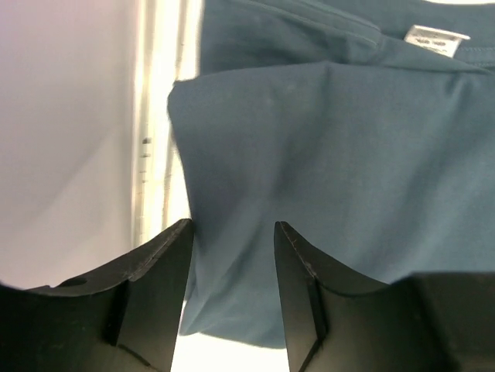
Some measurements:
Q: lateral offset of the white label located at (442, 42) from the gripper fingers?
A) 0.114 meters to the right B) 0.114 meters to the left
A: A)
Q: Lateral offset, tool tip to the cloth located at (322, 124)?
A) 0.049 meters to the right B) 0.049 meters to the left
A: A)
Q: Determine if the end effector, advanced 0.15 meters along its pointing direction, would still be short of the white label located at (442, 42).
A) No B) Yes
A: A)
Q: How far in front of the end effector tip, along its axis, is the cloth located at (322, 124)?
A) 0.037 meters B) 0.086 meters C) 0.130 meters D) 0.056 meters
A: D)
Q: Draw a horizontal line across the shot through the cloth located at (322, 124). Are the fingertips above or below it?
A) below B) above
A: A)
